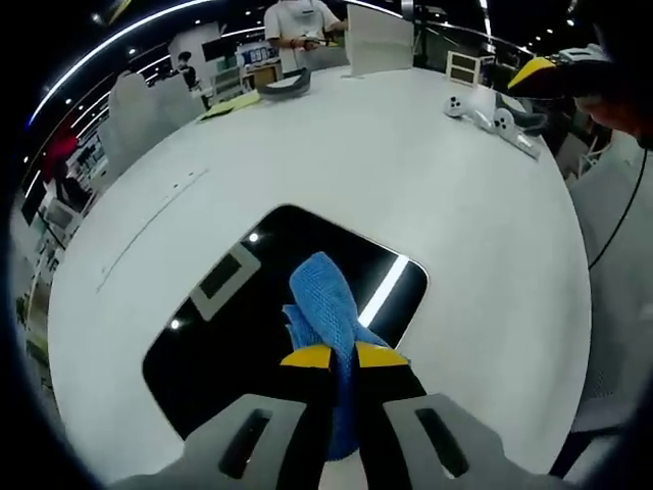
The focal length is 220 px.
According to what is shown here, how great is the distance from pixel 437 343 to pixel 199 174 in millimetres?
389

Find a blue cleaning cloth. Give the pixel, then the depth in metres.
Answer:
(320, 301), 0.114 metres

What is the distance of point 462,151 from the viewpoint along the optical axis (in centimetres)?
26.6

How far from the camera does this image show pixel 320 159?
10.33 inches

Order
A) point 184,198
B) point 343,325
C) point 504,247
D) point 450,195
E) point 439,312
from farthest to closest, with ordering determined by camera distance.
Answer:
point 184,198 → point 450,195 → point 504,247 → point 439,312 → point 343,325

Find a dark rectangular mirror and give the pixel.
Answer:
(235, 316)

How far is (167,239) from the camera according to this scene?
0.21m

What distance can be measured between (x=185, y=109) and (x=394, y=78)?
34.79 inches

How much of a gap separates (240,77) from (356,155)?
2886mm

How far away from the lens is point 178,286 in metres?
0.17

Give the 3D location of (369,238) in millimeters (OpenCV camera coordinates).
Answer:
(26, -10, 181)

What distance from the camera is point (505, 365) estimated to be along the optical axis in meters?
0.10

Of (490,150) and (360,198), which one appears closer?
(360,198)

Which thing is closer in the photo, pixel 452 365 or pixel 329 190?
pixel 452 365

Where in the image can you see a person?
(301, 26)

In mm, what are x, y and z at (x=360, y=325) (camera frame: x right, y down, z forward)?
(13, 44, 123)

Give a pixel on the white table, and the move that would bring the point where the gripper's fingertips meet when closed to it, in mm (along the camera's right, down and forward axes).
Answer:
[408,174], offset (84, -139, 108)

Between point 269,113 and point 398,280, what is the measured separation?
0.49 m

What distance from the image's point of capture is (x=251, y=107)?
50.7cm

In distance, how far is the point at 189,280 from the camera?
0.17 meters

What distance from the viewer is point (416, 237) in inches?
7.00
